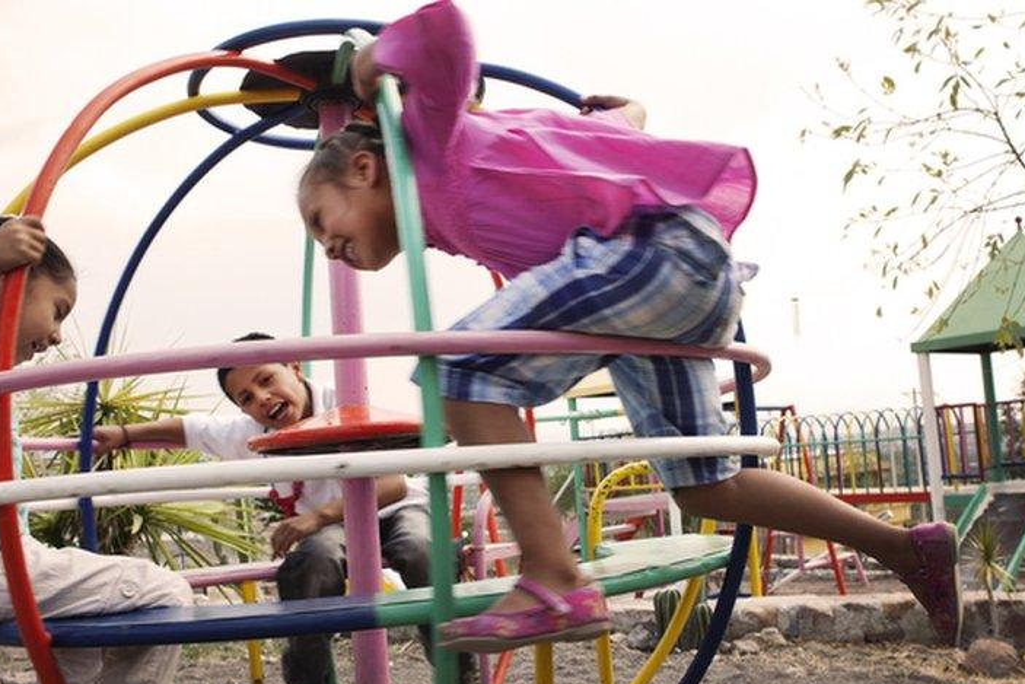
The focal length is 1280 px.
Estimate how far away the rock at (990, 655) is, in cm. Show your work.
Edge pixels: (962, 652), (1019, 663)
True size ≈ 21.3 cm
Size in the image = sqrt((1019 - 962)^2 + (663 - 652)^2) = 58 px
Distance from the camera = focal length * true size / size in the image = 1280 * 21.3 / 58 = 470.1 cm
